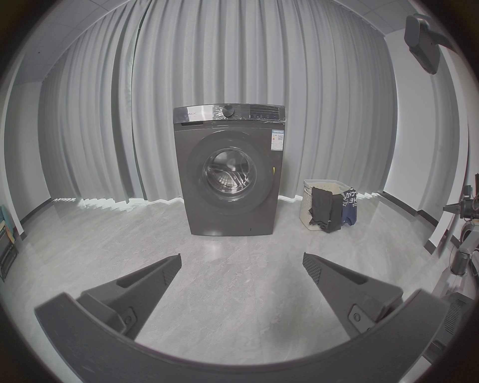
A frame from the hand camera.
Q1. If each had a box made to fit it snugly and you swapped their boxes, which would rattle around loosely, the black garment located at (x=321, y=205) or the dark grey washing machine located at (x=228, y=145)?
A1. The black garment

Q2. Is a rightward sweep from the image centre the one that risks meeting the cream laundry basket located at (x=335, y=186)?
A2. Yes

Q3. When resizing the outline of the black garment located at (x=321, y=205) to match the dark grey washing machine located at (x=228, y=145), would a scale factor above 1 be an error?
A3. No

